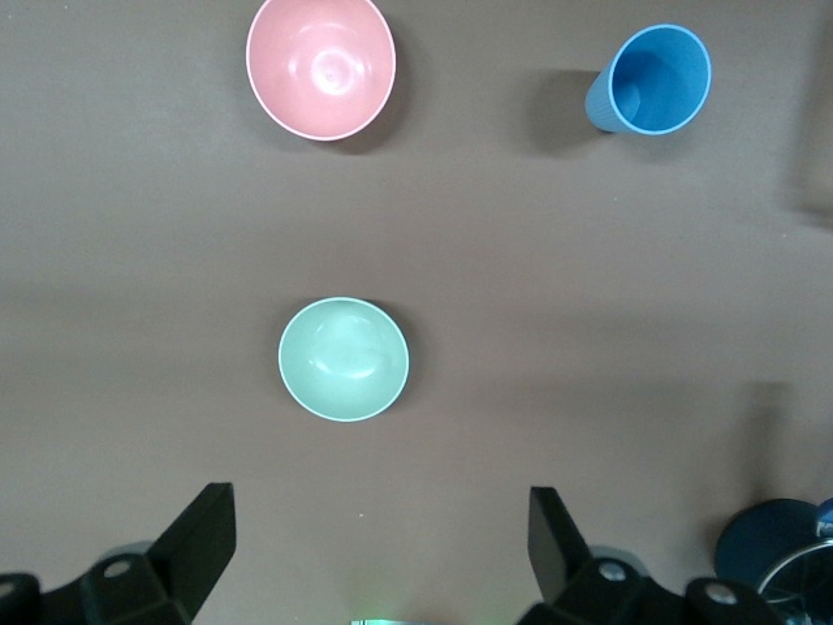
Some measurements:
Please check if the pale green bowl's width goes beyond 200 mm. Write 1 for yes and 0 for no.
0
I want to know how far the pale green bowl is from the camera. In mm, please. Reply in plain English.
It's about 575 mm away.
